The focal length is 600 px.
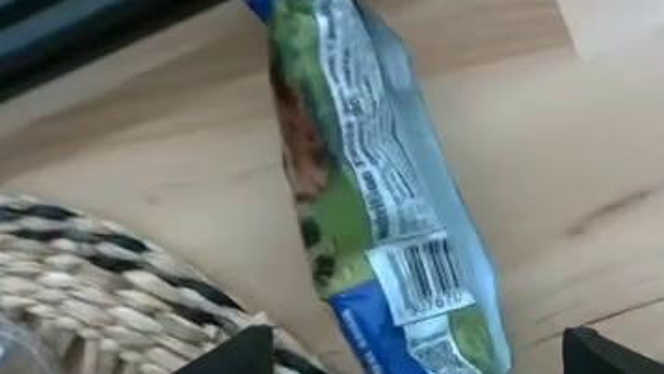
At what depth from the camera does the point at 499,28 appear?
15.9cm

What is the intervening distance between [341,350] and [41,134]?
0.347 feet

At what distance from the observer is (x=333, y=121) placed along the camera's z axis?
5.40 inches

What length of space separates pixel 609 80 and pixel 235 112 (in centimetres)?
9.8

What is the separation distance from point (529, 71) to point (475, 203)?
0.037 m

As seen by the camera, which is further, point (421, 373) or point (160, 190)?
point (160, 190)

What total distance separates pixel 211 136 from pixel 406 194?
2.39 inches

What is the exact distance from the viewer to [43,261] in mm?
169

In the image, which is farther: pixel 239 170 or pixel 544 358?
pixel 239 170

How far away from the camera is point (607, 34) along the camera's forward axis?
0.503 feet

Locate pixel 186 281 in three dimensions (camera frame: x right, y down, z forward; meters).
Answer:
(-0.039, 0.026, 0.162)

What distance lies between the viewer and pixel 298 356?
0.152m

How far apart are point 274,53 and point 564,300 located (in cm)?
9.2

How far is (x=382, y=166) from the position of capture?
0.137m

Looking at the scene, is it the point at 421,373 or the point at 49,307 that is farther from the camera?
the point at 49,307

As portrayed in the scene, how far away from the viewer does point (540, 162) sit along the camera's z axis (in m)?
0.152

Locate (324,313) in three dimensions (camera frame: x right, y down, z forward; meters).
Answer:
(-0.002, 0.033, 0.154)

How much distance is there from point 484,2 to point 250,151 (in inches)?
2.87

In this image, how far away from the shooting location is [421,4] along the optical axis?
16.3 centimetres

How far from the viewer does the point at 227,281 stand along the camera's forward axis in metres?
0.162

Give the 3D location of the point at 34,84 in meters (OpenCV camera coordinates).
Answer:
(-0.085, -0.029, 0.180)
